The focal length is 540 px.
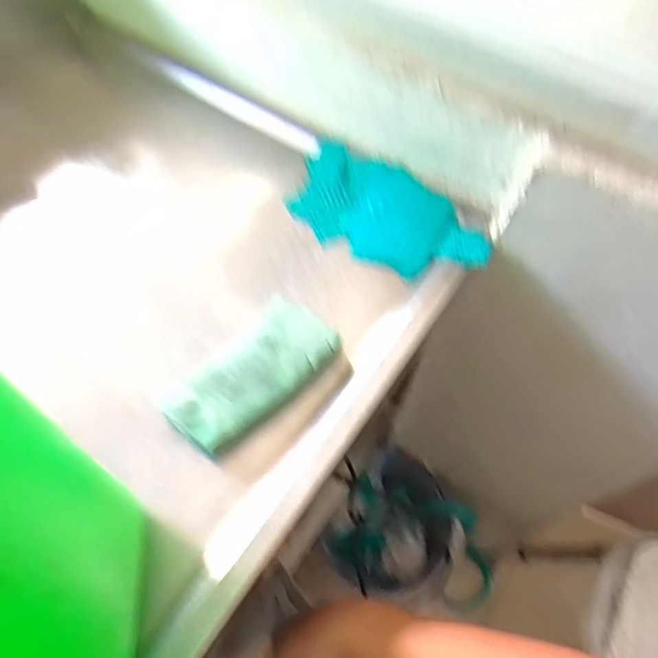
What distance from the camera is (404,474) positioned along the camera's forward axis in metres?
1.060

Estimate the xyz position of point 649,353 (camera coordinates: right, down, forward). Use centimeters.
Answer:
(31.0, 2.4, 51.8)

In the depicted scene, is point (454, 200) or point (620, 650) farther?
point (620, 650)

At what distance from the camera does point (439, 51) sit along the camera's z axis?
451mm

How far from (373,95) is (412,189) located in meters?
0.099

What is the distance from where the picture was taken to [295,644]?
44.7 centimetres

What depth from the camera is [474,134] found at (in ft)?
1.591

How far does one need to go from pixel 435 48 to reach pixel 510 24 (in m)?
0.063

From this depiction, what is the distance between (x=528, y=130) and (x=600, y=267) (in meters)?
0.141

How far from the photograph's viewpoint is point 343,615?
1.446 ft

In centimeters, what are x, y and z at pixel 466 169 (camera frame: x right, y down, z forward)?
(13.2, -15.4, 51.8)

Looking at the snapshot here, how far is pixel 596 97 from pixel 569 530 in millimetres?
1270

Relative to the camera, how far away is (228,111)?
2.052 ft

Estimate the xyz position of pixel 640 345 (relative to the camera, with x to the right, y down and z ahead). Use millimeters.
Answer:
(303, 16, 520)

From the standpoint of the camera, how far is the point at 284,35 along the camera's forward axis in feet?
1.748

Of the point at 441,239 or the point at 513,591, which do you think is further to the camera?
the point at 513,591

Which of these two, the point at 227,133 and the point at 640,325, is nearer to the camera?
the point at 640,325

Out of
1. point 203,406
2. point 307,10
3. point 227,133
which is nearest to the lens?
point 203,406

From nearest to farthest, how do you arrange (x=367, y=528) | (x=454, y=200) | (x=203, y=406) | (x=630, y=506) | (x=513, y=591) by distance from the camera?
(x=203, y=406) < (x=454, y=200) < (x=367, y=528) < (x=513, y=591) < (x=630, y=506)

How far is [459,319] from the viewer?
70.1cm

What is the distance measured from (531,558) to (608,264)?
0.976 meters

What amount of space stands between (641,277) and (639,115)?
0.141 m

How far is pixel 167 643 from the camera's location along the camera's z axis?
0.345 m
